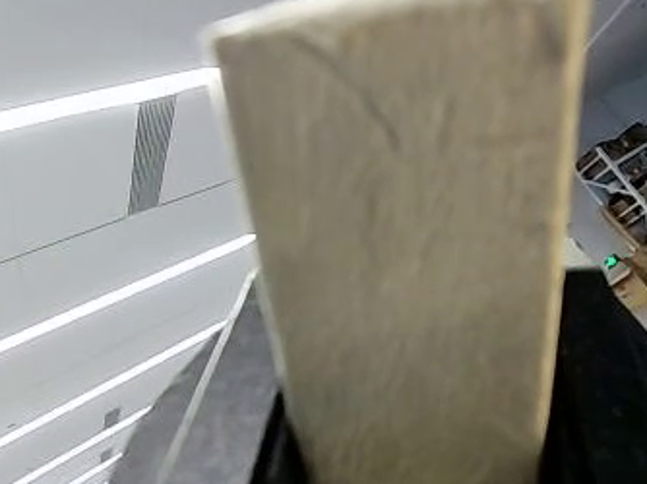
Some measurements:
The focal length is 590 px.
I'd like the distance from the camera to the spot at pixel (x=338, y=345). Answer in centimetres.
5.9 centimetres, roughly.
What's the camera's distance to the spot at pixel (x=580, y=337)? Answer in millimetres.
It's 62 millimetres away.
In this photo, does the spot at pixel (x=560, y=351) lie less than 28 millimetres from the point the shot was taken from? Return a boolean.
False
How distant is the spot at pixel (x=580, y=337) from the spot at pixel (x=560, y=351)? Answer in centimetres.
That's roughly 0.3 centimetres.
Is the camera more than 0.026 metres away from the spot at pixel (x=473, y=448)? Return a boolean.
True
